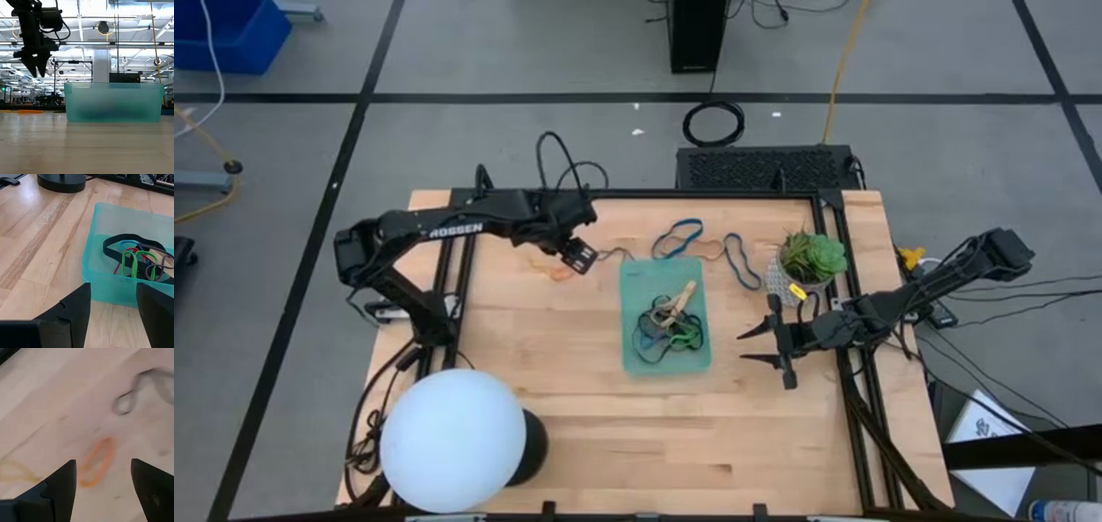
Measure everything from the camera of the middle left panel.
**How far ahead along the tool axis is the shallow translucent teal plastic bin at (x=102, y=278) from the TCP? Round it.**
7 centimetres

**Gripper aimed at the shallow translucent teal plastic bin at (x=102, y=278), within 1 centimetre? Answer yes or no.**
No

